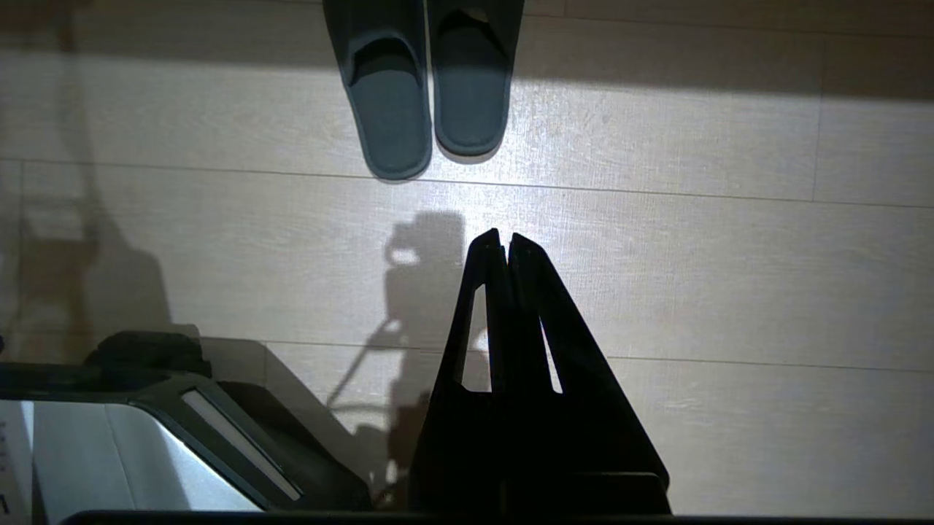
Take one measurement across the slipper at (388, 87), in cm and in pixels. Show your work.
True size ≈ 9.1 cm
Edge pixels: (346, 91), (426, 85)
Apparent size = √((426 - 346)² + (91 - 85)²) = 80 px
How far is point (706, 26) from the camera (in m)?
0.540
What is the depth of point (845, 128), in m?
0.547
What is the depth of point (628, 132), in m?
0.544
